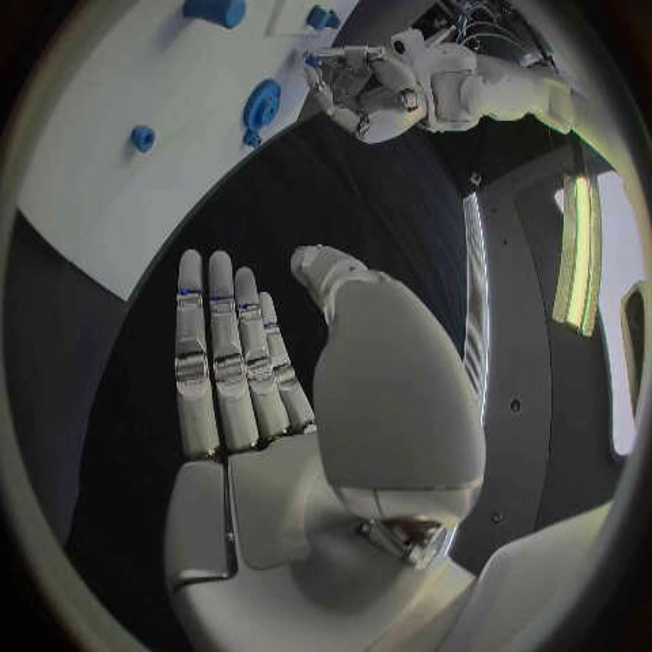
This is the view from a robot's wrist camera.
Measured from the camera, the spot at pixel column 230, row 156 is 0.19 metres away.
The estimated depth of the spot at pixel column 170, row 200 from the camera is 0.14 metres.
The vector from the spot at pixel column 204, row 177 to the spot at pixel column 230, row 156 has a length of 0.05 metres.
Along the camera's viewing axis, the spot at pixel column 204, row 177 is 0.17 metres out.
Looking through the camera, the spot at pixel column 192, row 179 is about 0.15 metres away.
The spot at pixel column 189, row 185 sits 0.15 metres from the camera.
